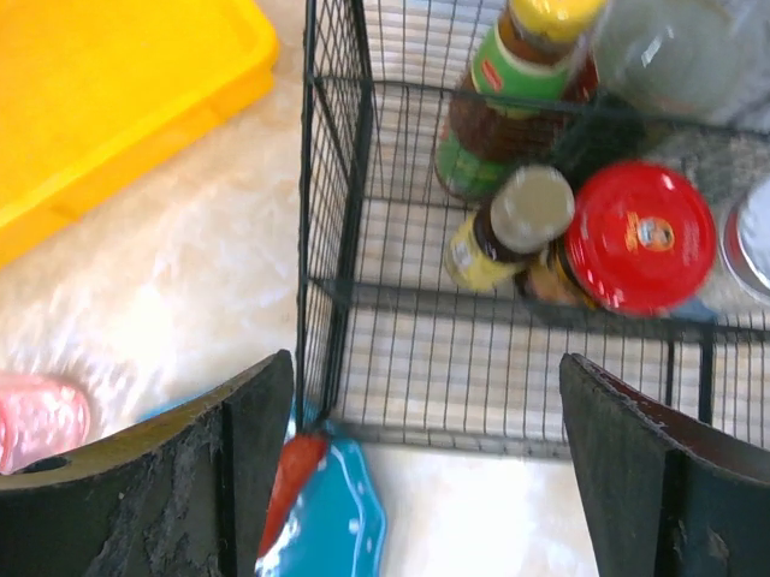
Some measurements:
I need to move sideways to line up with the red-lidded jar seen at (640, 237), and the move is 4 in right.
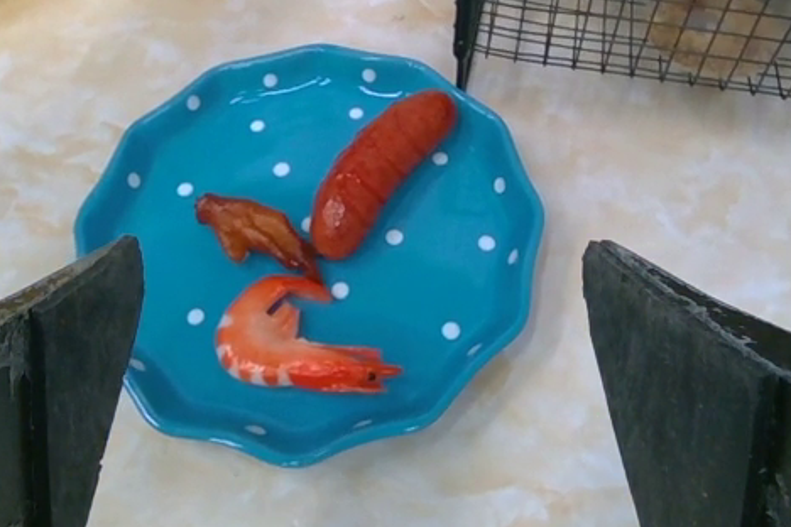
I need to move sideways to line up with the brown scrap, and the move is 2 in left.
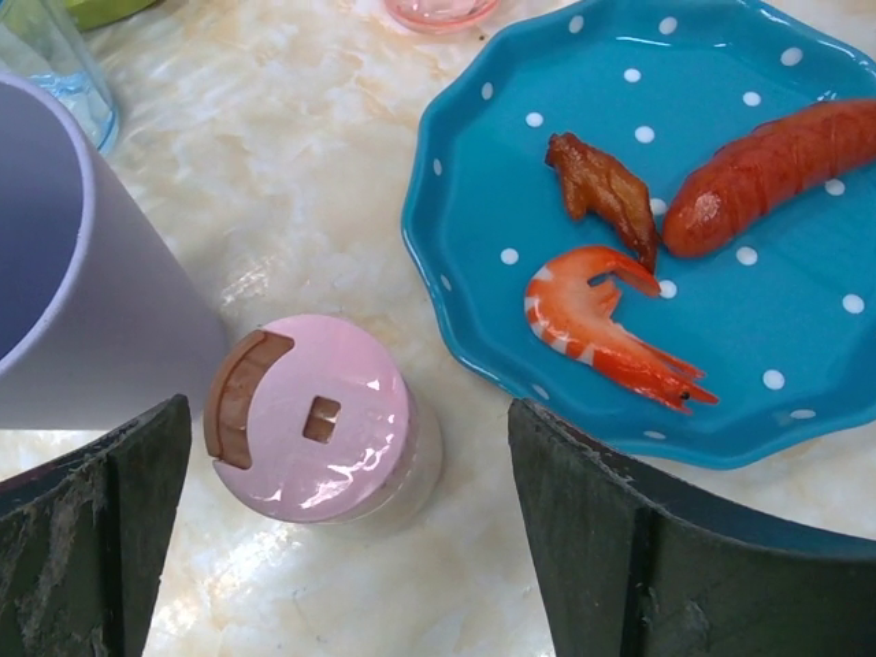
I need to move sideways to line up with the blue dotted plate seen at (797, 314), and the move is 7 in right.
